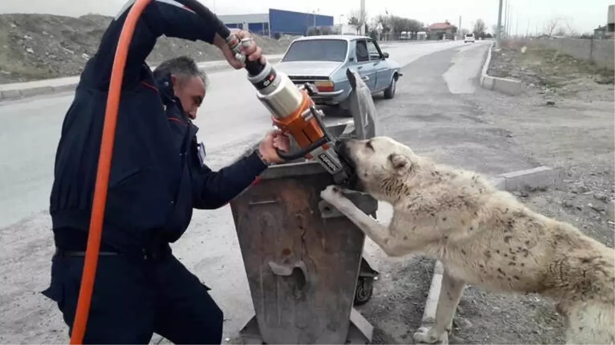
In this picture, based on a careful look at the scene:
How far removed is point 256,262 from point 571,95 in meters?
15.6

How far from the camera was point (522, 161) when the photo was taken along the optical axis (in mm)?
7902

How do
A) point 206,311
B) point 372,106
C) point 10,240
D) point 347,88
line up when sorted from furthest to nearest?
point 347,88
point 10,240
point 372,106
point 206,311

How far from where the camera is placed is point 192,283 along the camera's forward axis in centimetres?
271

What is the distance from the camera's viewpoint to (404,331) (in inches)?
145

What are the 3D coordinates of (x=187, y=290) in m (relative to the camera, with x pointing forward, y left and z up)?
(2.66, 0.60, -0.59)

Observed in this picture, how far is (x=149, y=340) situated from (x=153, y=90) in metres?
1.15

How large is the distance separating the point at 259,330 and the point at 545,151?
680 centimetres

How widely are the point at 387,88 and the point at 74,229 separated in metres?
13.5

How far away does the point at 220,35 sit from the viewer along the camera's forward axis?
7.16 feet

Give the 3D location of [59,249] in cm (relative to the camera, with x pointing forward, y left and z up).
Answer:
(224, 104, -32)

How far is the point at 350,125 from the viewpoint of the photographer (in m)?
4.09

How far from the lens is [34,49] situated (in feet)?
74.1

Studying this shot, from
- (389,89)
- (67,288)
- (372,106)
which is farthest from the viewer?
(389,89)

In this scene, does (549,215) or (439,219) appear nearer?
(439,219)

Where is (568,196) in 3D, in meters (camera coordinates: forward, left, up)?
(6.14, -3.00, -0.27)

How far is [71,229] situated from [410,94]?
1514 centimetres

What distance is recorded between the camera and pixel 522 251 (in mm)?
2955

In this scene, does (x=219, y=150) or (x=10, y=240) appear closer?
(x=10, y=240)

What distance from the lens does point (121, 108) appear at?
2.13 m

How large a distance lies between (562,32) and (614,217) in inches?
1953

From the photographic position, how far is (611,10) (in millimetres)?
30797

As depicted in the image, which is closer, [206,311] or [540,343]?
[206,311]
